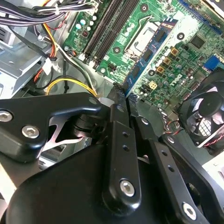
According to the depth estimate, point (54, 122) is 0.092 meters from the camera.
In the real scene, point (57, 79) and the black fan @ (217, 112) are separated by 0.242 meters, point to point.
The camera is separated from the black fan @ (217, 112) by 0.241 meters.
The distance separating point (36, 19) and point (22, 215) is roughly 0.230 meters.
